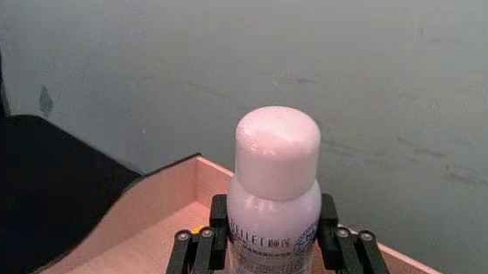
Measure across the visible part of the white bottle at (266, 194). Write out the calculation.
Real size ≈ 3.8 cm
Edges: (228, 194), (320, 194)
Size in the image = 320 − 228 = 92 px
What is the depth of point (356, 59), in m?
0.321
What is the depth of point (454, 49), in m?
0.272
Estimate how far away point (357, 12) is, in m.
0.310
